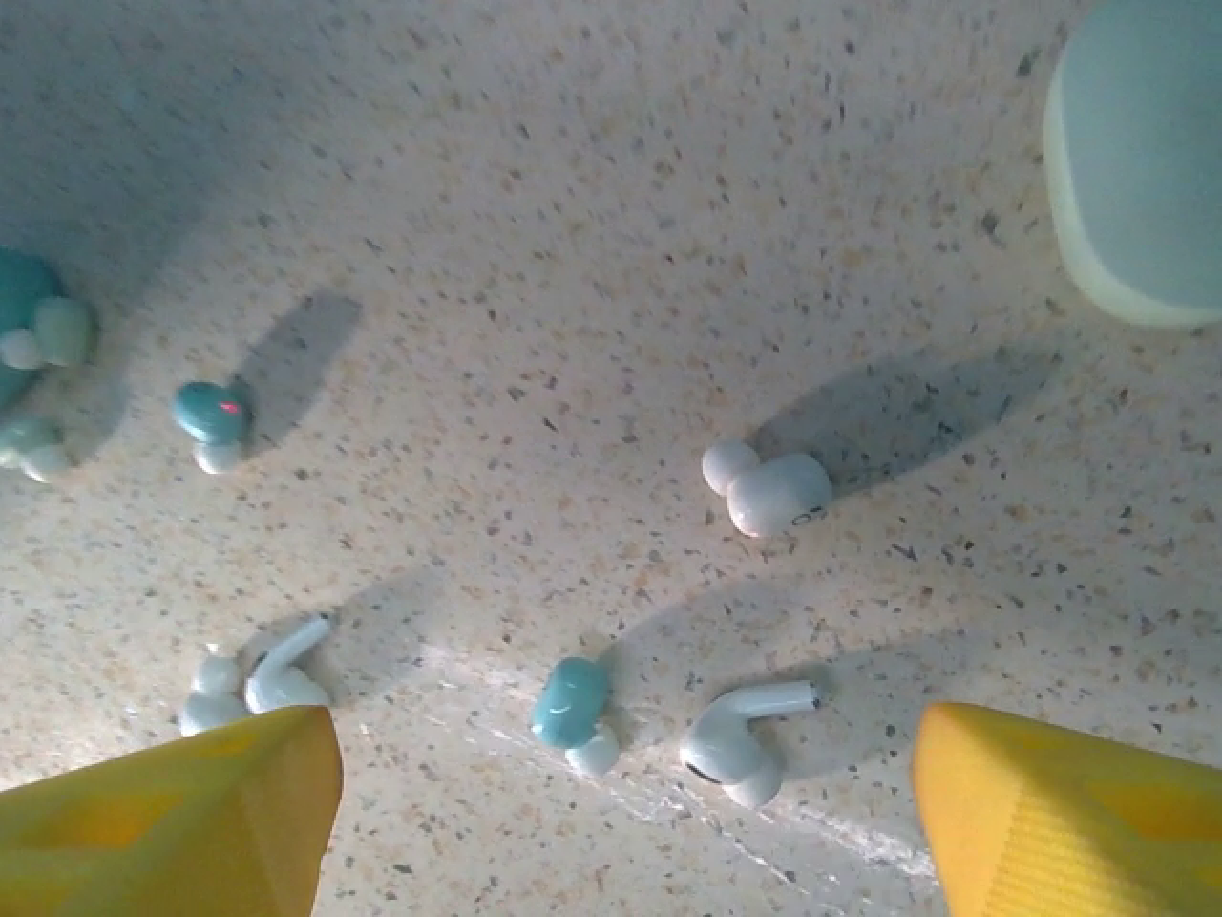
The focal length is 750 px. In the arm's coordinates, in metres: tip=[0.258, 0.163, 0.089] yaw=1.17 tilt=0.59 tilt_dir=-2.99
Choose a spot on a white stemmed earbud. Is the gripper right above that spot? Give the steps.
White stemmed earbud: at (745, 736)
Going straight down, the gripper lands at: (741, 633)
Gap right in the image ≈ 0.002 m
Gap up in the image ≈ -0.020 m
Image right, in the arm's axes = (cos(yaw), sin(yaw)) = (cos(1.17), sin(1.17)) = (0.390, 0.921)
Image up, in the arm's axes = (-sin(yaw), cos(yaw)) = (-0.921, 0.390)
Move = gap right · image right + gap up · image up = 0.002 · (0.390, 0.921) + (-0.020) · (-0.921, 0.390) = (0.019, -0.006) m
Goal = tip + move = (0.258, 0.163) + (0.019, -0.006) = (0.277, 0.157) m
Distance to move = √(0.019² + (-0.006)²) = 0.01992 m
Lined up (within 0.02 m)? 0.01992 < 0.02, so yes
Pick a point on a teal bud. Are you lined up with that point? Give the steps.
Teal bud: at (573, 707)
Going straight down, the gripper lands at: (741, 633)
Gap right in the image ≈ -0.036 m
Gap up in the image ≈ -0.016 m
Image right, in the arm's axes = (cos(yaw), sin(yaw)) = (cos(1.17), sin(1.17)) = (0.390, 0.921)
Image up, in the arm's axes = (-sin(yaw), cos(yaw)) = (-0.921, 0.390)
Move = gap right · image right + gap up · image up = -0.036 · (0.390, 0.921) + (-0.016) · (-0.921, 0.390) = (0.001, -0.039) m
Goal = tip + move = (0.258, 0.163) + (0.001, -0.039) = (0.259, 0.124) m
Distance to move = √(0.001² + (-0.039)²) = 0.039 m
Lined up (within 0.02 m)? 0.039 ≥ 0.02, so no
